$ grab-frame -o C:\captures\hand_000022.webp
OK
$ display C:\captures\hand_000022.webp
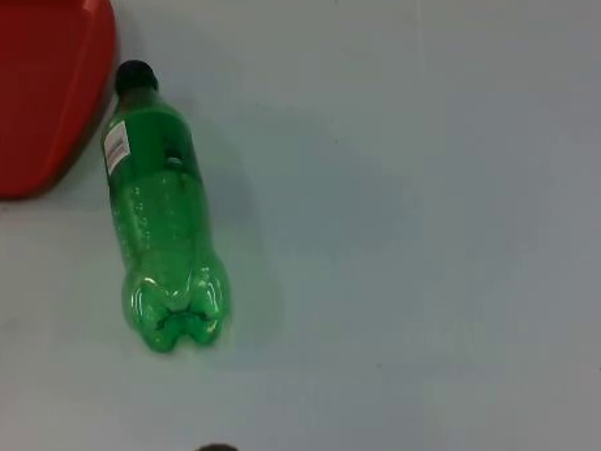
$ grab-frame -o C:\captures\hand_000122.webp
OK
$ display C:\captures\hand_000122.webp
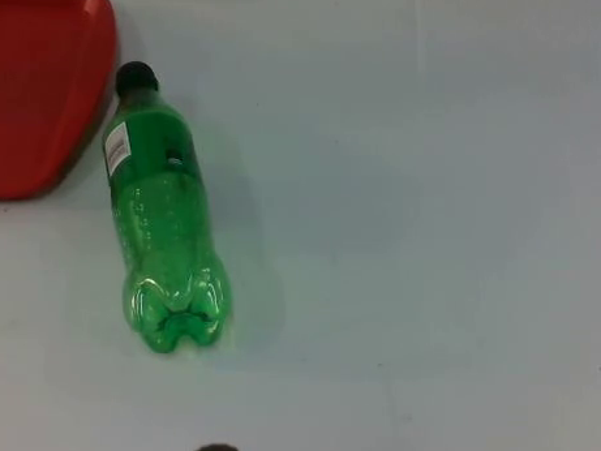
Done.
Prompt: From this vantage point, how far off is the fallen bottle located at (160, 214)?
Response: around 473 mm

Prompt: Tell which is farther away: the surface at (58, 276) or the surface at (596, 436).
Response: the surface at (58, 276)

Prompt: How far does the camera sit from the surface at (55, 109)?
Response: around 620 mm

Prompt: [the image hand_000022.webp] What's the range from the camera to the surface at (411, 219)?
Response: around 547 mm

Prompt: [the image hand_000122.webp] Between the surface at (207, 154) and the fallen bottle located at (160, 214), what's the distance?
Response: around 128 mm

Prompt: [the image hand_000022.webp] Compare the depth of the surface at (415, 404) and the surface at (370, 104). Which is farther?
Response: the surface at (370, 104)

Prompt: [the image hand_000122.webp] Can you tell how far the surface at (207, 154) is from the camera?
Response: around 592 mm

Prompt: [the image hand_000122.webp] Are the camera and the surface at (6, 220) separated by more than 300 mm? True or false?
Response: true

